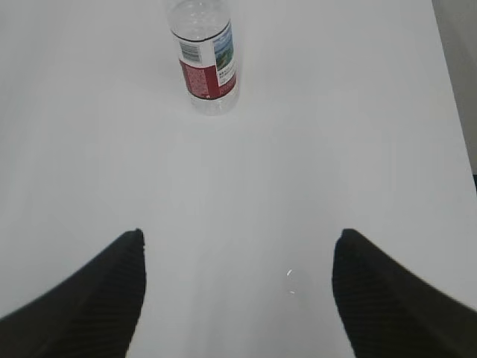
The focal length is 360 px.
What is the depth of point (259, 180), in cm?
41.3
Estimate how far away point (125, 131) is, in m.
0.454
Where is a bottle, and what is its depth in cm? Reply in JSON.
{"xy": [199, 22], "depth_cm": 34.3}
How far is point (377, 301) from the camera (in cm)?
8.7
